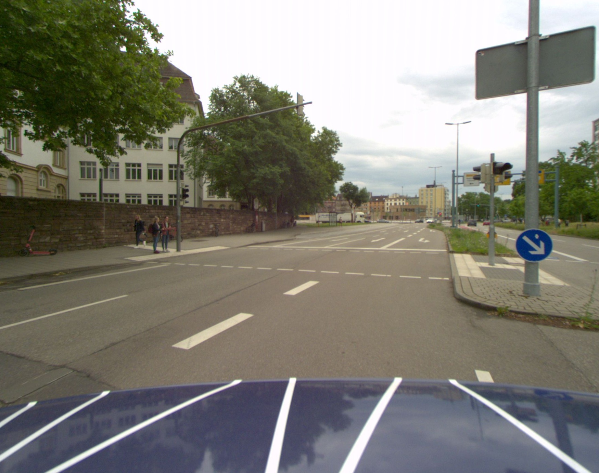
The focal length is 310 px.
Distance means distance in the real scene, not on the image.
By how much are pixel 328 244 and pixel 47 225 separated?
553 inches

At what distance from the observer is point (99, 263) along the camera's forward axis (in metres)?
11.8

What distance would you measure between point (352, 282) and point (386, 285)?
2.85ft

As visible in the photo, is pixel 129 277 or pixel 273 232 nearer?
pixel 129 277

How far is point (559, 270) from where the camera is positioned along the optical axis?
9.94 meters

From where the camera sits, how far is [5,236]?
37.1 feet

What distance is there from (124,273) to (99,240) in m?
5.98

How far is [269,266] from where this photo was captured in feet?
35.9

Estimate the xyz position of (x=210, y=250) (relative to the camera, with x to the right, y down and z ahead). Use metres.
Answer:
(-4.82, 0.74, 16.70)

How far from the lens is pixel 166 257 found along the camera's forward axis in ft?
46.3

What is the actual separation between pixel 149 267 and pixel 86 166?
98.8 ft

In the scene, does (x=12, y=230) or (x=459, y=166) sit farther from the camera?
(x=459, y=166)

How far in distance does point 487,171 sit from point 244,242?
14470 millimetres

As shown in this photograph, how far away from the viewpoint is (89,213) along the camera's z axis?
14.4 metres

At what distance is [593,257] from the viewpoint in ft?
44.4

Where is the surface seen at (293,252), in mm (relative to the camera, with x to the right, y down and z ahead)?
(-322, 776, 15186)

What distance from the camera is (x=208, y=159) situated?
28.5 metres

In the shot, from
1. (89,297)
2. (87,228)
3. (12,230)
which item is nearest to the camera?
(89,297)

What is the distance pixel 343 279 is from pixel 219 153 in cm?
2868

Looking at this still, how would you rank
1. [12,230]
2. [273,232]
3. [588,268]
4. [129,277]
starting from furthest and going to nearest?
[273,232]
[12,230]
[588,268]
[129,277]

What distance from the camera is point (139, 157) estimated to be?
113ft

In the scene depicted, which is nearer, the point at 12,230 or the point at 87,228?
the point at 12,230

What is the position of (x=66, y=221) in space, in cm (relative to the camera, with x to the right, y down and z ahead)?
(-1023, -66, 1338)
